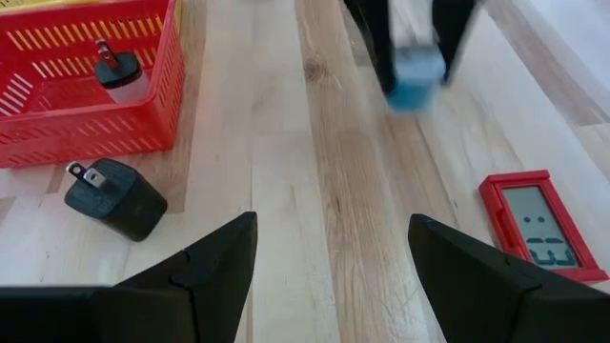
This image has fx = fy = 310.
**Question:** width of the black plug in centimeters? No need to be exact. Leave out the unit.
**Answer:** 3

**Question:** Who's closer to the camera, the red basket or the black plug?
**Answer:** black plug

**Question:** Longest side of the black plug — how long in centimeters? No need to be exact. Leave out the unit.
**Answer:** 6

